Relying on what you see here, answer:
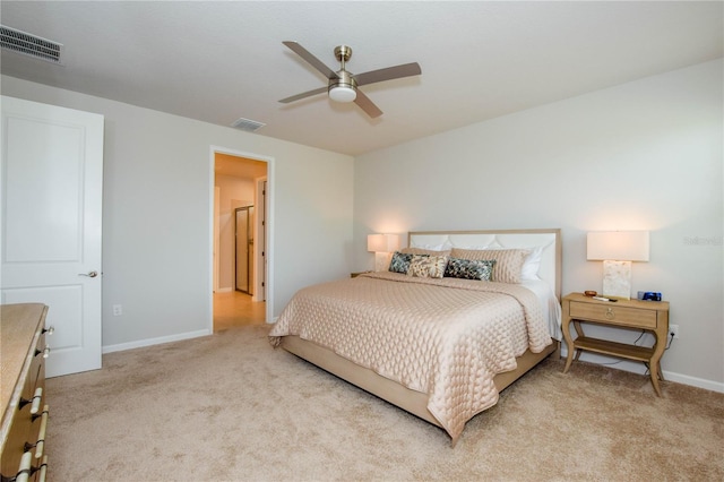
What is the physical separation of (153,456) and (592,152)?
4124 mm

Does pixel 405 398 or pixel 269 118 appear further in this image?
pixel 269 118

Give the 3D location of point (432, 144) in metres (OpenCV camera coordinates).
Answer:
(0.95, -1.30, 4.40)

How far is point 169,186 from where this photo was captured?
372cm

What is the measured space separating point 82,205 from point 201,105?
57.6 inches

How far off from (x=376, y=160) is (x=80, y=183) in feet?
11.9

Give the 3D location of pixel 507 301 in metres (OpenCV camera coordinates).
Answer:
(1.10, 0.46, 2.48)

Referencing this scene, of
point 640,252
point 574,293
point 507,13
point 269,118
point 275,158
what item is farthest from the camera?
point 275,158

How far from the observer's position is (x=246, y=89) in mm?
3053

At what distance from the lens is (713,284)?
257 centimetres

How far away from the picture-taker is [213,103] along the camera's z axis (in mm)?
3371

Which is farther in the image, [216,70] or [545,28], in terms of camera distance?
[216,70]

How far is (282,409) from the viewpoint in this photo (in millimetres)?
2291

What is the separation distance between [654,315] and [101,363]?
460 cm

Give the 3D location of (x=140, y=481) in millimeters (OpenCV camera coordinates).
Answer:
(-1095, 1190, 1623)

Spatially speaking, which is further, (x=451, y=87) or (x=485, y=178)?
(x=485, y=178)

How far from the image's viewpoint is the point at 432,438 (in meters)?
1.96

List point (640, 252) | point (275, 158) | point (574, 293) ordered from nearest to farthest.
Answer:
point (640, 252) < point (574, 293) < point (275, 158)

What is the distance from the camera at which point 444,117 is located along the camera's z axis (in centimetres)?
371

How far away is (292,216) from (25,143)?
2.77 m

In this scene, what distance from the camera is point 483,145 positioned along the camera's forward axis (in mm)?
3887

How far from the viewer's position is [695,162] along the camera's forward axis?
264 cm

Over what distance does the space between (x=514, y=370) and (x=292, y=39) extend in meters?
2.88
